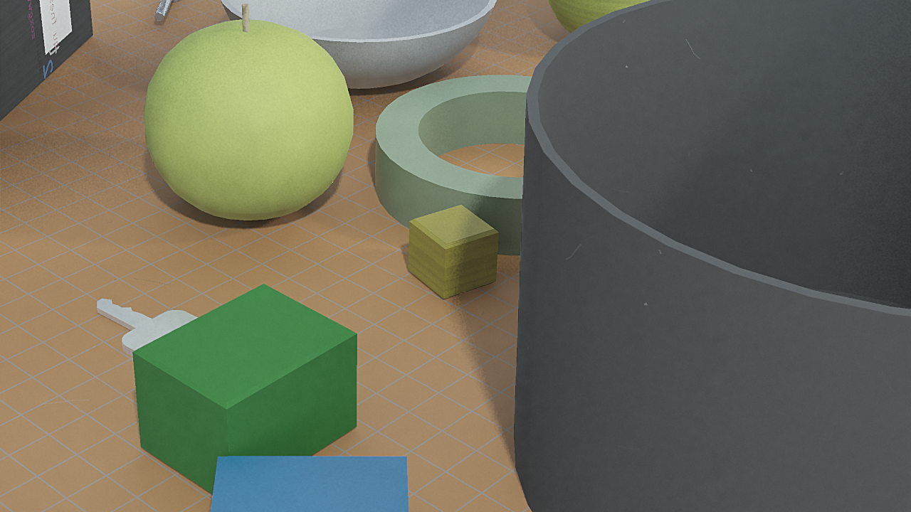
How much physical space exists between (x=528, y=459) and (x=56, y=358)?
0.165 meters

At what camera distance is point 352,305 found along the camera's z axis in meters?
0.531

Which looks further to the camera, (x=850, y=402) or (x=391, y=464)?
(x=391, y=464)

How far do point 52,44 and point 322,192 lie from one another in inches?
7.34

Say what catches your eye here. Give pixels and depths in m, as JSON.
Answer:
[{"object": "bowl", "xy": [378, 23], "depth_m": 0.737}]

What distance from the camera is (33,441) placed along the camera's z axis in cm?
45.9

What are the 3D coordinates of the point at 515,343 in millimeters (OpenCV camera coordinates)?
(20, 30, 514)

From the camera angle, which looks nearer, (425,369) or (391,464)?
(391,464)

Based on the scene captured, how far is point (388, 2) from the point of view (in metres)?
0.740

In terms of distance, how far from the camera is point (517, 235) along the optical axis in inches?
22.02

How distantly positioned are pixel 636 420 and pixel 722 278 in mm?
53

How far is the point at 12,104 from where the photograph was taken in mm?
651

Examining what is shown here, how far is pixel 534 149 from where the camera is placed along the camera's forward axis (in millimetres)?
394

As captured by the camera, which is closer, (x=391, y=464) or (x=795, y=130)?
(x=391, y=464)

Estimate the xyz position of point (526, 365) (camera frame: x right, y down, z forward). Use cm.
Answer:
(2.0, 3.1, 42.7)

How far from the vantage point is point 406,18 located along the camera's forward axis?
2.411ft

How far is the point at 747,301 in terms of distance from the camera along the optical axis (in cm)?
33.7

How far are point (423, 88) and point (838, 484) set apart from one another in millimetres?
322
